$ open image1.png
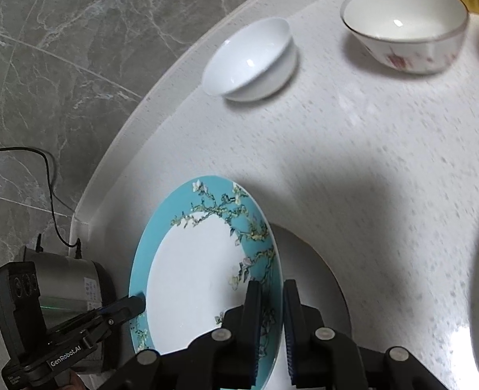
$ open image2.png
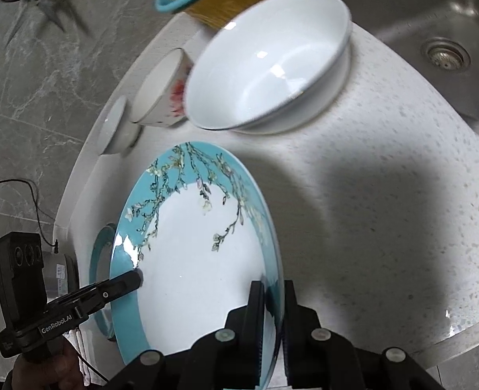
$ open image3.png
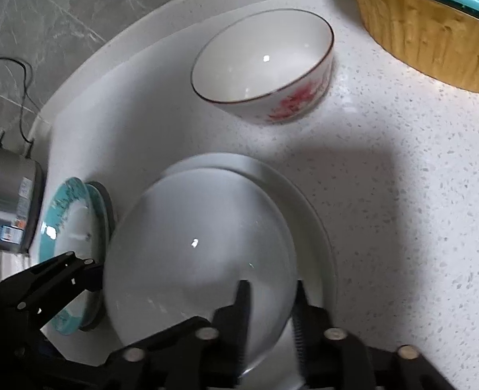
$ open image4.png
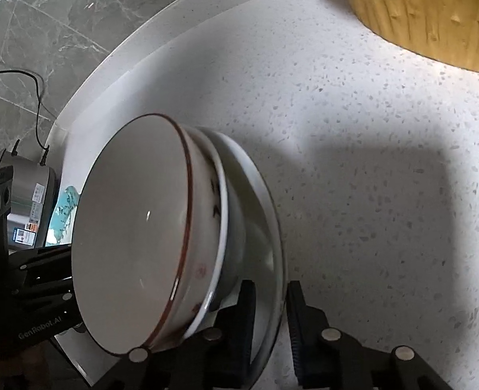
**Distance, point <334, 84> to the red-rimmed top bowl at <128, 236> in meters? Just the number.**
0.18

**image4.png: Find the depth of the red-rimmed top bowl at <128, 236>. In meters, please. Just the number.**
0.15

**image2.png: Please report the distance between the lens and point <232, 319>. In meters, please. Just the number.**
0.09

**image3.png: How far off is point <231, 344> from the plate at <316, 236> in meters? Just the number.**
0.07

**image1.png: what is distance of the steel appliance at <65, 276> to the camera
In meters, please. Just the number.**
0.33

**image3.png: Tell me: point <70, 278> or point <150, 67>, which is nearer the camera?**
point <70, 278>

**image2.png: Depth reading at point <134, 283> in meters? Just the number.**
0.21

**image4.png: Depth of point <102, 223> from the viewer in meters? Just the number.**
0.15

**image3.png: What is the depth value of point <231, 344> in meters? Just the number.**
0.07

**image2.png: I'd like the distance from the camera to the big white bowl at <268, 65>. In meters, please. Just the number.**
0.25

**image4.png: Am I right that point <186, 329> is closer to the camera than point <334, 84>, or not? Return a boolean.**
true

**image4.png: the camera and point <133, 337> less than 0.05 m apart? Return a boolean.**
false

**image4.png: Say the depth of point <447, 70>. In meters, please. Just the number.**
0.11

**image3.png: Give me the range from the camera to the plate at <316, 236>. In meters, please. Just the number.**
0.12

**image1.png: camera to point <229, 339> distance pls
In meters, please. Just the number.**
0.08

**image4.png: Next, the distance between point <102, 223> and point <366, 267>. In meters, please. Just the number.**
0.17

